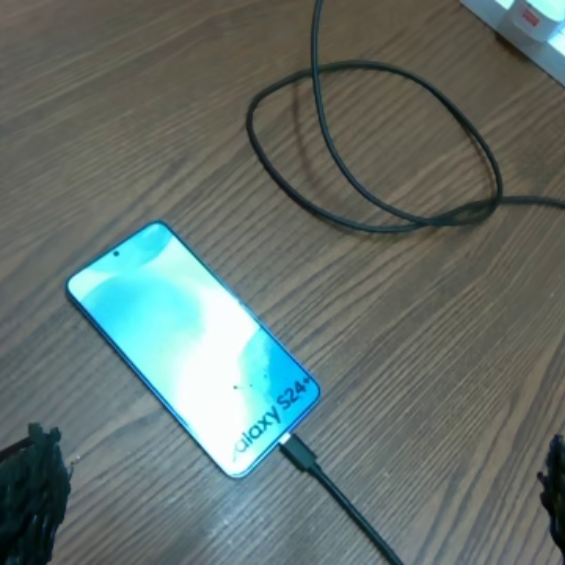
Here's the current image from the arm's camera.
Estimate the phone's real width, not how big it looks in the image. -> 7.4 centimetres
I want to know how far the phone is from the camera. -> 30.2 centimetres
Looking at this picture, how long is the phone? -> 15.7 centimetres
